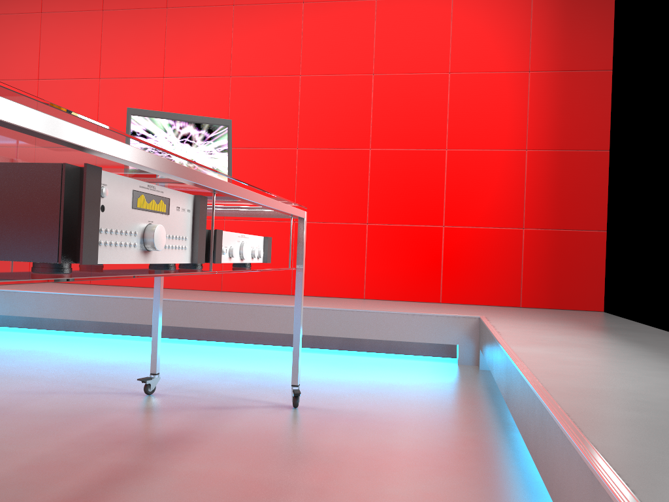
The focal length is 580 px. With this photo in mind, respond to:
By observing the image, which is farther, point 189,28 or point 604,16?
point 189,28

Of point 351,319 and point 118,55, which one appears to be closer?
point 351,319

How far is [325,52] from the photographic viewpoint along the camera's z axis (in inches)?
154

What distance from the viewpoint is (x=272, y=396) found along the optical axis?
213cm

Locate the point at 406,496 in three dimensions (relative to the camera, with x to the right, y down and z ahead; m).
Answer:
(0.16, 0.54, 1.28)

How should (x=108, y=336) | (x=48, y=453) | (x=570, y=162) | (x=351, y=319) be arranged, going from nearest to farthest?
1. (x=48, y=453)
2. (x=351, y=319)
3. (x=108, y=336)
4. (x=570, y=162)

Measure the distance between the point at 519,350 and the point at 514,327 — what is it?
2.19 feet

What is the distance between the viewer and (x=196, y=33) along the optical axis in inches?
161

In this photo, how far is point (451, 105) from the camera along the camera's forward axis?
377 cm

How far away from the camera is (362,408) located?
2017mm

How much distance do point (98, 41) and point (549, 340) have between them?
3760 mm

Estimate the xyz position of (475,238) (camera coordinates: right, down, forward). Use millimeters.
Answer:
(906, -82, 3727)

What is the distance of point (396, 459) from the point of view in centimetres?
151

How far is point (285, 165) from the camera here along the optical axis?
396cm

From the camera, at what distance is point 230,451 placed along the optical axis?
5.00 feet

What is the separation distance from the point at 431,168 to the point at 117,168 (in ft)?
9.29

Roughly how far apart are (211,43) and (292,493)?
3.52m

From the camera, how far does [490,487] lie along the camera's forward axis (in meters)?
1.35

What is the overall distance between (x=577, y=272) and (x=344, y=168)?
64.1 inches

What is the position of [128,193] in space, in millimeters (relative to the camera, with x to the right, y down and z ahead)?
(-336, -94, 945)

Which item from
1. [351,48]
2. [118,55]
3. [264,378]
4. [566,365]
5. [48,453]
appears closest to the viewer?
[48,453]

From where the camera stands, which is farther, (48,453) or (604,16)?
(604,16)

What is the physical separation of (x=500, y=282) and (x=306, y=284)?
49.9 inches
